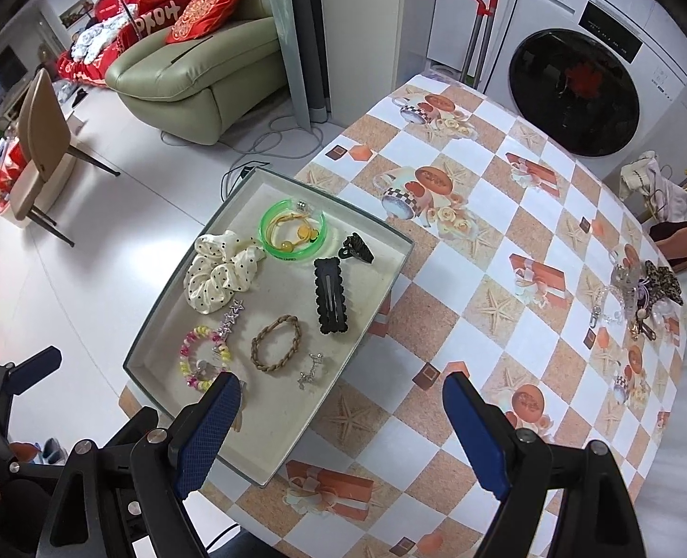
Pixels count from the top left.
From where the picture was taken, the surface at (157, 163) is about 1.144 m away.
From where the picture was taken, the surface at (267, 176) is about 0.341 m away.
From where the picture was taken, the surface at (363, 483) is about 0.250 m away.
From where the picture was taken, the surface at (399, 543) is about 0.220 m away.
